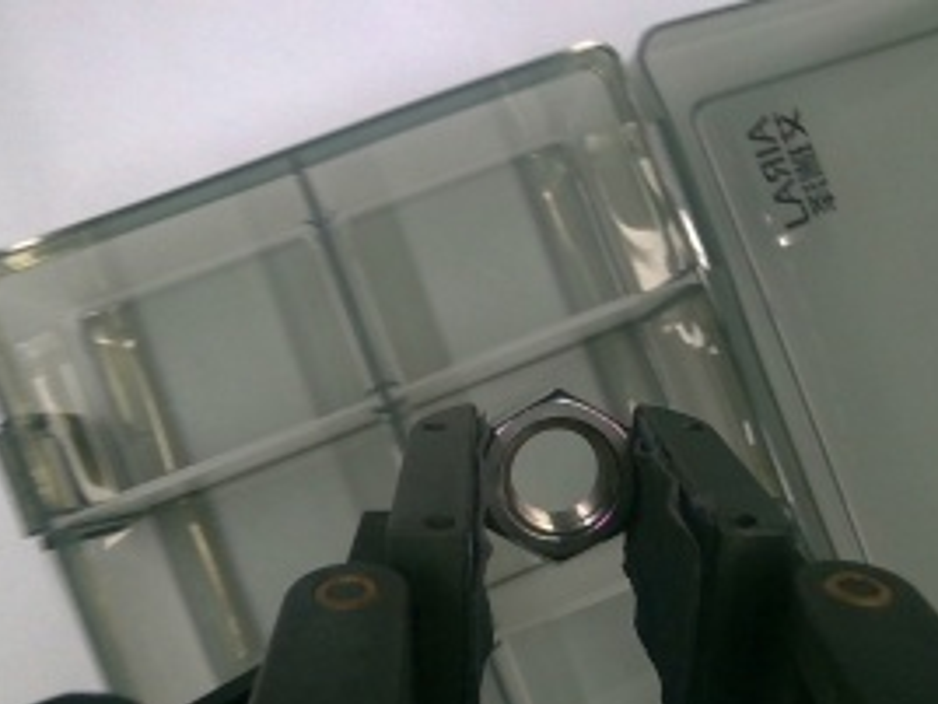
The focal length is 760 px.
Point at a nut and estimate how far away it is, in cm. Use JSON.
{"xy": [558, 534], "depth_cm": 9.8}
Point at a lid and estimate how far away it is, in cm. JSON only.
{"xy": [925, 148], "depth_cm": 18.8}
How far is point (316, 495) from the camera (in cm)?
17.8
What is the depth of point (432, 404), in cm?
18.1
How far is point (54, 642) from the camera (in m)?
0.174
